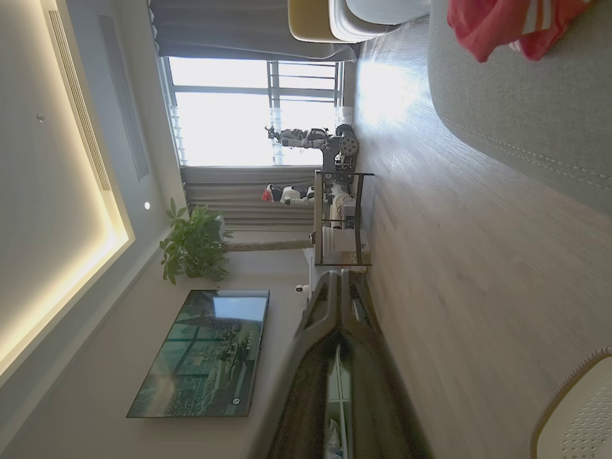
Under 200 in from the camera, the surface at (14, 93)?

Yes

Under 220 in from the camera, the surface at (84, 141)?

Yes

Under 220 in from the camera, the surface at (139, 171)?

Yes

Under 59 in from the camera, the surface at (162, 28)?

No

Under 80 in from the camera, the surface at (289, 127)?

No

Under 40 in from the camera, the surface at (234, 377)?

No

